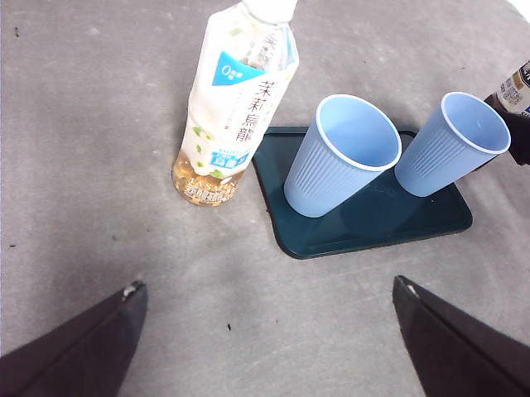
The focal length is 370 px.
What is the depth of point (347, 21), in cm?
62.9
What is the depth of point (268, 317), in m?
0.33
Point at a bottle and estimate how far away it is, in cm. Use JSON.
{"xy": [247, 66], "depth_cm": 23.0}
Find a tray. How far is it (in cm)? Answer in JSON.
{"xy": [382, 215], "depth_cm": 42.5}
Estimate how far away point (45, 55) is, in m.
0.39
